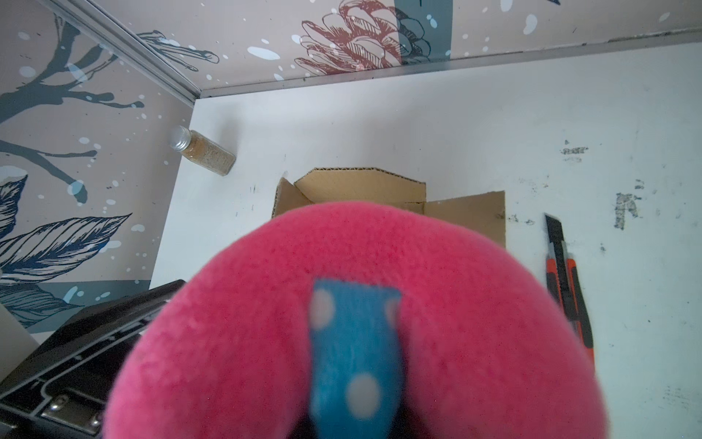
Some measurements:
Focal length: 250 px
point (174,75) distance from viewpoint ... 0.600 meters
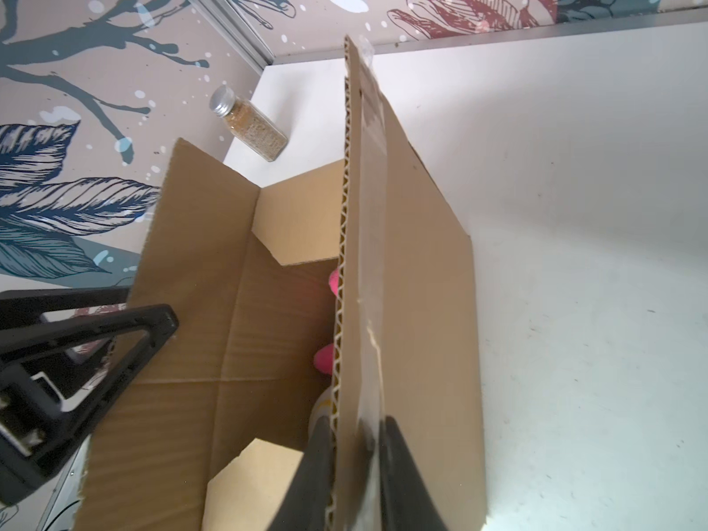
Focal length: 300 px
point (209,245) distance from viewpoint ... 0.203 meters
